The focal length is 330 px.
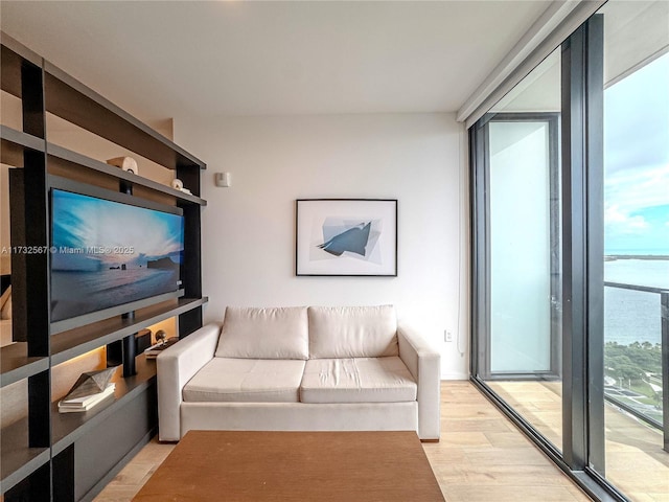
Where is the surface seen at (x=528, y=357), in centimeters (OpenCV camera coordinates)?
(145, 79, 247)

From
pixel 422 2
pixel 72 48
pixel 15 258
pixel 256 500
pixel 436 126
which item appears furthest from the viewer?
pixel 436 126

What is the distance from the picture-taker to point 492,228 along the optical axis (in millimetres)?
2961

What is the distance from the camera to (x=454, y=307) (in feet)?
10.6

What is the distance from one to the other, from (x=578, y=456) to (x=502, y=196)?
1869 millimetres

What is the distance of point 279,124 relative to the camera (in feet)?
10.6

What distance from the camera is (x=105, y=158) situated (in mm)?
3479

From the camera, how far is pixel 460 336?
3240 mm

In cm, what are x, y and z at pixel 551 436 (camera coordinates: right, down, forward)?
(140, 120, 213)

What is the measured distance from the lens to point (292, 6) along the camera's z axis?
70.0 inches

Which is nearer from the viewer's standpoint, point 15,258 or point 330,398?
point 15,258

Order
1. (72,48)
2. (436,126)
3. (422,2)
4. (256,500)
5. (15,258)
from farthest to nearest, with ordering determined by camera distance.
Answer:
1. (436,126)
2. (72,48)
3. (422,2)
4. (15,258)
5. (256,500)

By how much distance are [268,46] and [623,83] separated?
6.41ft

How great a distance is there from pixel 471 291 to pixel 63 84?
332cm

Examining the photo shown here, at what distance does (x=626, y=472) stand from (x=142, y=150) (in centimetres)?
362

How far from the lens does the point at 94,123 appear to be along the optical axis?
2.10m

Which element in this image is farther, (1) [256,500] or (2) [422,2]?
(2) [422,2]

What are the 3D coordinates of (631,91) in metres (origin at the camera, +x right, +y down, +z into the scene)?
(1.39, -0.74, 1.54)

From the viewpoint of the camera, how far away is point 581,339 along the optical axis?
5.97 feet

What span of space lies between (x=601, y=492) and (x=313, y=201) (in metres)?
2.76

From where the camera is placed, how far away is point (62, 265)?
1630 mm

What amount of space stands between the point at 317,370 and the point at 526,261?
1.77m
